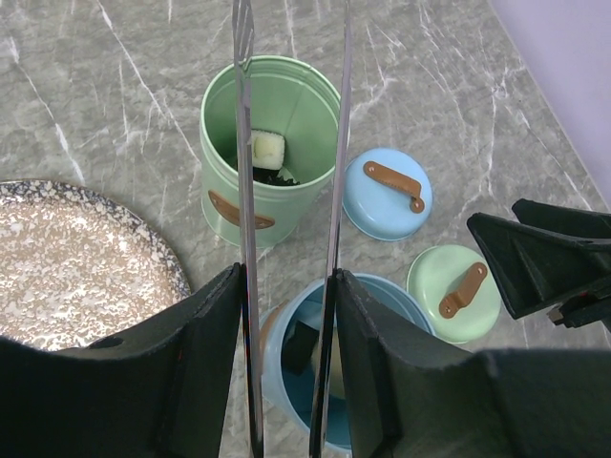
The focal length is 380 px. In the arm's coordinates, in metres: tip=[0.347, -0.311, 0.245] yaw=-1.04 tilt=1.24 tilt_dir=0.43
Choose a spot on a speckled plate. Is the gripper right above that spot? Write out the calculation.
Speckled plate: pixel (88, 271)
Going straight down, the gripper lands at: (234, 326)
Gap right in the image ~ -0.133 m
Gap up in the image ~ 0.042 m
Image right, in the arm's axes = (cos(yaw), sin(yaw)) = (cos(-1.04), sin(-1.04)) = (0.506, -0.862)
Image up, in the arm's axes = (-sin(yaw), cos(yaw)) = (0.862, 0.506)
Move = gap right * image right + gap up * image up = -0.133 * (0.506, -0.862) + 0.042 * (0.862, 0.506) = (-0.031, 0.136) m
Target = tip + move = (0.347, -0.311) + (-0.031, 0.136) = (0.316, -0.175) m
Distance to move = sqrt((-0.031)**2 + 0.136**2) = 0.139 m
Lined up (within 0.02 m)? 0.139 >= 0.02, so no
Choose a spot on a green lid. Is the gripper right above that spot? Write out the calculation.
Green lid: pixel (451, 281)
Going straight down, the gripper lands at: (234, 326)
Gap right in the image ~ 0.227 m
Gap up in the image ~ 0.052 m
Image right, in the arm's axes = (cos(yaw), sin(yaw)) = (cos(-1.04), sin(-1.04)) = (0.506, -0.862)
Image up, in the arm's axes = (-sin(yaw), cos(yaw)) = (0.862, 0.506)
Move = gap right * image right + gap up * image up = 0.227 * (0.506, -0.862) + 0.052 * (0.862, 0.506) = (0.160, -0.169) m
Target = tip + move = (0.347, -0.311) + (0.160, -0.169) = (0.507, -0.480) m
Distance to move = sqrt(0.160**2 + (-0.169)**2) = 0.233 m
Lined up (within 0.02 m)? 0.233 >= 0.02, so no
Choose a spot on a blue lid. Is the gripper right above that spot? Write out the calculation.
Blue lid: pixel (380, 176)
Going straight down, the gripper lands at: (234, 326)
Gap right in the image ~ 0.144 m
Gap up in the image ~ 0.162 m
Image right, in the arm's axes = (cos(yaw), sin(yaw)) = (cos(-1.04), sin(-1.04)) = (0.506, -0.862)
Image up, in the arm's axes = (-sin(yaw), cos(yaw)) = (0.862, 0.506)
Move = gap right * image right + gap up * image up = 0.144 * (0.506, -0.862) + 0.162 * (0.862, 0.506) = (0.213, -0.042) m
Target = tip + move = (0.347, -0.311) + (0.213, -0.042) = (0.560, -0.353) m
Distance to move = sqrt(0.213**2 + (-0.042)**2) = 0.217 m
Lined up (within 0.02 m)? 0.217 >= 0.02, so no
